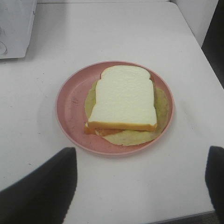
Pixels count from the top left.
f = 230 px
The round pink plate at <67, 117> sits 31.6 centimeters from the gripper's fingertips.
